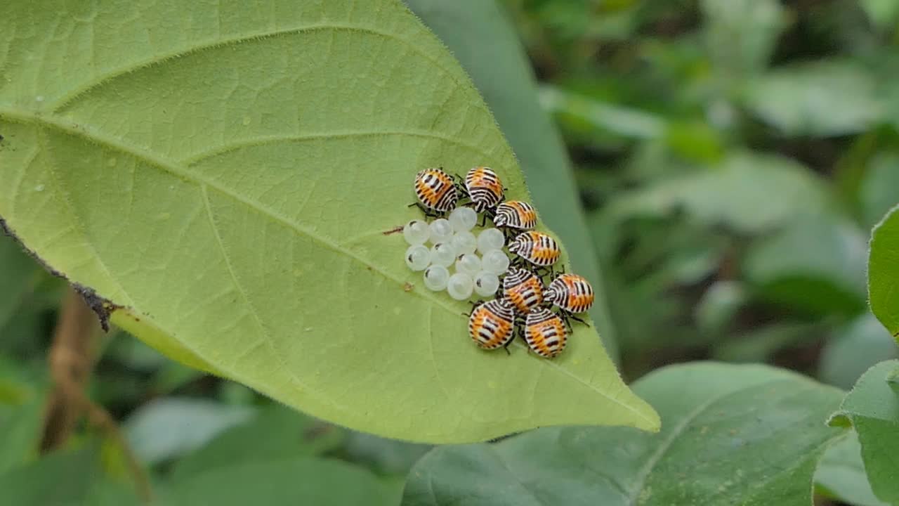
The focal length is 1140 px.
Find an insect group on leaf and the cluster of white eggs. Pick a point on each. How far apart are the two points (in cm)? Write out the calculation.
Insect group on leaf: at (493, 263), depth ≈ 6.1 cm
Cluster of white eggs: at (456, 255), depth ≈ 6.2 cm
Offset across the image ≈ 0.2 cm
Depth offset = 6.2 - 6.1 = 0.1 cm
Straight-line distance = √(offset across the image² + depth offset²) = √(0.2² + 0.1²) = 0.2 cm
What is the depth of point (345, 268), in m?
0.057
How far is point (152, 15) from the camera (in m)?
0.057
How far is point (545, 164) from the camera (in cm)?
7.5
